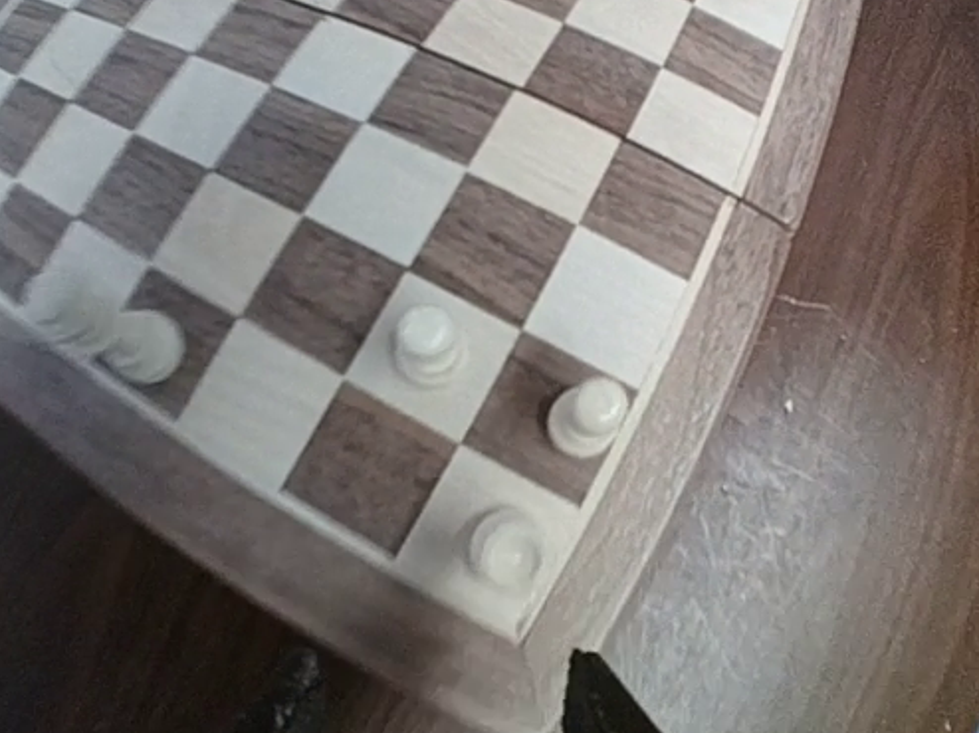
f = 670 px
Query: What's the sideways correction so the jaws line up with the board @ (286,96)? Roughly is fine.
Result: Left 4 cm
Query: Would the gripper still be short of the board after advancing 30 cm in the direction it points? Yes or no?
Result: No
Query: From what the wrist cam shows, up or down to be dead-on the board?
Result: Up
